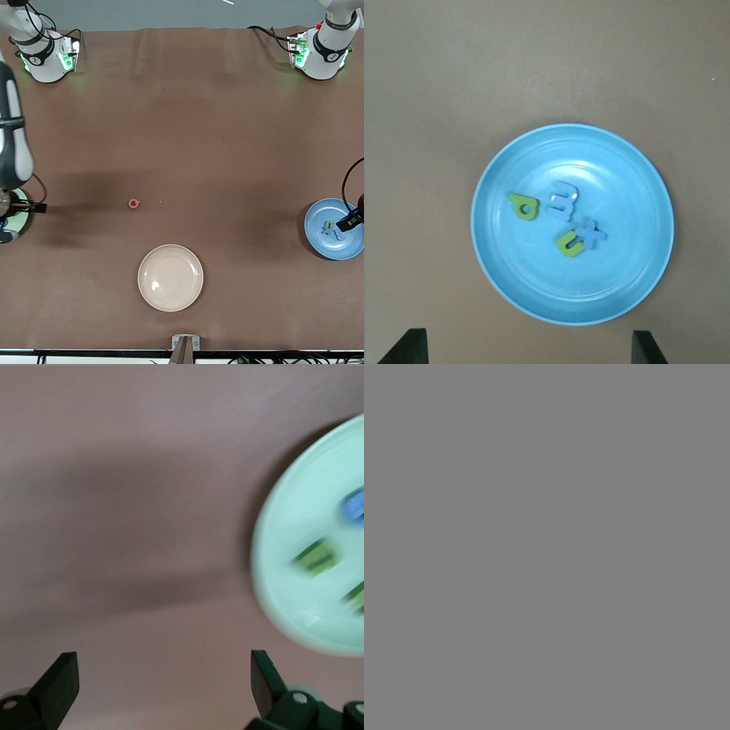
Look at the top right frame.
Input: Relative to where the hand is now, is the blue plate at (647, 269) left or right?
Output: Right
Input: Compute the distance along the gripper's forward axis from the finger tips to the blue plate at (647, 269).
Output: Around 17.2 centimeters
